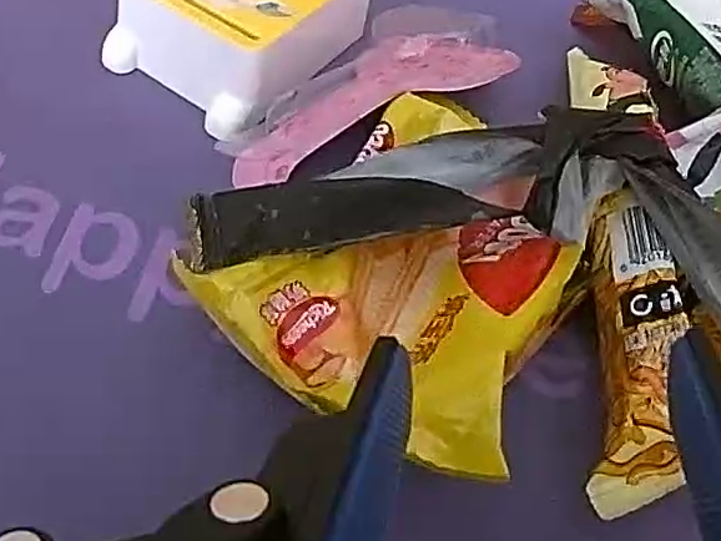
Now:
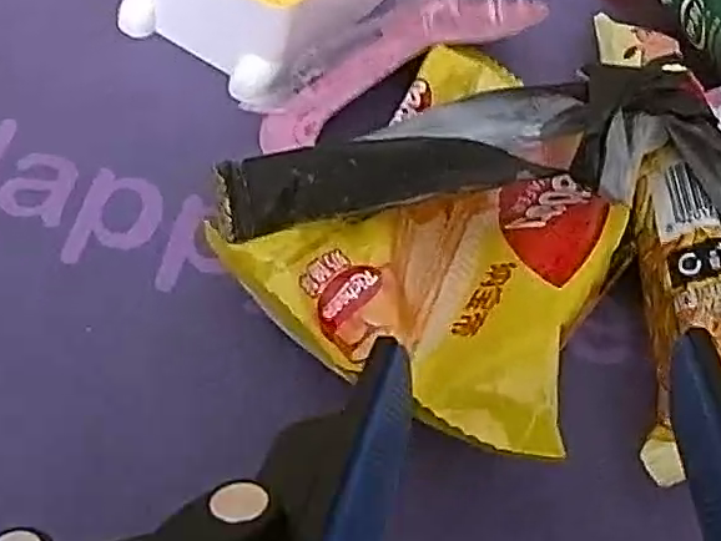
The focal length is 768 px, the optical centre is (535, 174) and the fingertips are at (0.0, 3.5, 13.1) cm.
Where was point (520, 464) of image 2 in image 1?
[466, 484]
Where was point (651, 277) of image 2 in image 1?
[605, 315]
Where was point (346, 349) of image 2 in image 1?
[303, 375]
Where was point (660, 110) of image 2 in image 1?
[616, 153]
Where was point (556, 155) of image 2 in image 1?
[510, 197]
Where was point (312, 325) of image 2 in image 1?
[271, 352]
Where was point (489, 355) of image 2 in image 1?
[440, 381]
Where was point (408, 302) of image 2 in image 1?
[365, 330]
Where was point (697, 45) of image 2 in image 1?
[667, 82]
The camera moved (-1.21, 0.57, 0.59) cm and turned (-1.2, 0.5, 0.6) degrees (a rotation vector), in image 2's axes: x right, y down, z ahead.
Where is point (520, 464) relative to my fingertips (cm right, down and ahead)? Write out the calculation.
Match in image 1: (466, 484)
Lens distortion: noticeable, but triangulation still works here
With the camera's turn undone = (466, 484) rotated by (1.2, -0.5, -0.6) degrees = (463, 466)
Disparity in x = 463 - 520 = -57 px
Pixels from centre = 463 - 535 = -72 px
Depth = (focal length * move right - pixels from centre * move ahead) / disparity = (768 * (-1.21) - (-72) * 0.59) / (-57) = (-929.28 - (-42.48)) / (-57) = -886.8 / (-57) = 15.6 cm
Right of the camera ~ -0.3 cm
Down from the camera ~ 6.2 cm
From the fingertips = (right, down, depth) - fingertips = (-0.3, 6.2, 15.6) - (0.0, 3.5, 13.1) = (-0.3, 2.7, 2.5) cm
Between the fingers? no
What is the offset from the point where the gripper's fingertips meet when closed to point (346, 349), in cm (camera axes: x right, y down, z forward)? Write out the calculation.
Match in image 1: (303, 375)
Lens distortion: too large to triangulate
Estimated depth ~ 14.2 cm
Right of the camera ~ -3.6 cm
Down from the camera ~ 3.4 cm
From the fingertips = (right, down, depth) - fingertips = (-3.6, 3.4, 14.2) - (0.0, 3.5, 13.1) = (-3.6, -0.1, 1.1) cm
Between the fingers? maybe
